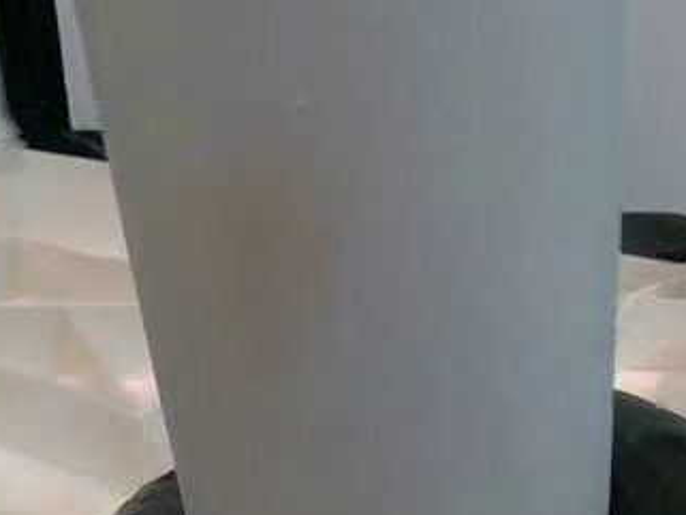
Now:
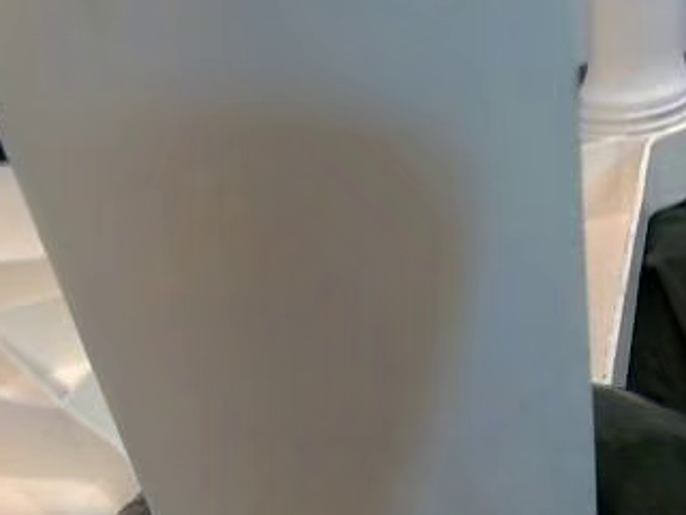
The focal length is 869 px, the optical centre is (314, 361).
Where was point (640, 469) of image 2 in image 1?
on the gripper
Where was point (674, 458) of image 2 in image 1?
on the gripper
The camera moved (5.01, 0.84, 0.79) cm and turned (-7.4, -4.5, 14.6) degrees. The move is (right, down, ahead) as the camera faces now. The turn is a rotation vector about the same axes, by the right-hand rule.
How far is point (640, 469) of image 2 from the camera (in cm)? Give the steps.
Same point in image 1: it moves with the camera, so can't triangulate
Depth by eye ≈ 6.7 cm
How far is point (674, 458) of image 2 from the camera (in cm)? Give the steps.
Same point in image 1: it moves with the camera, so can't triangulate
Depth by eye ≈ 6.8 cm
